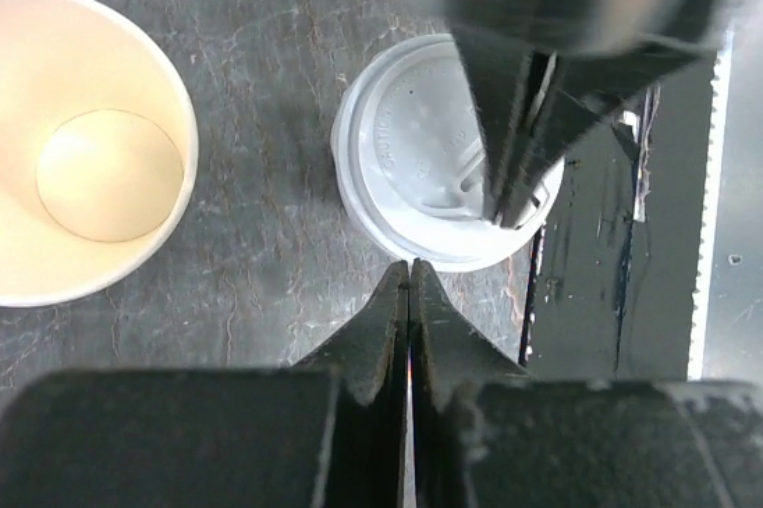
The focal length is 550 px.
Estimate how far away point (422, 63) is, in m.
0.194
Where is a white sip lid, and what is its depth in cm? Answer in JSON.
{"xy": [405, 141], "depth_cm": 19.1}
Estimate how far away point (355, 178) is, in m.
0.189
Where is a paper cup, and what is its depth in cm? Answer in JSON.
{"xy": [81, 130], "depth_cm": 24.4}
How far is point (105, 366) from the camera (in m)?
0.249
